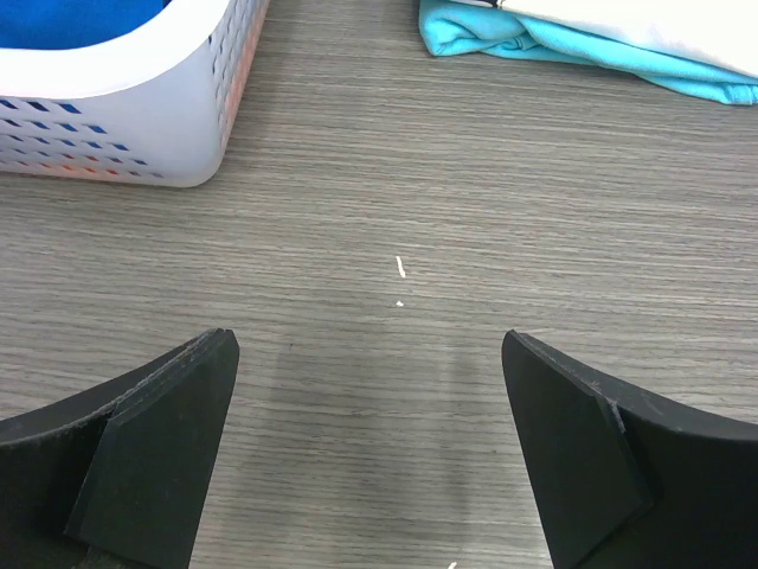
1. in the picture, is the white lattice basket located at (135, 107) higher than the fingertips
Yes.
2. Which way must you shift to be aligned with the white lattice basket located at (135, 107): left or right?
To line up with the white lattice basket located at (135, 107), the gripper must shift left.
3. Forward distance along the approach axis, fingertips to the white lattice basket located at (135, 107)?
To be level with the white lattice basket located at (135, 107), the gripper must still advance 4.9 centimetres.
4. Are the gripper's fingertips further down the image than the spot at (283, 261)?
Yes.
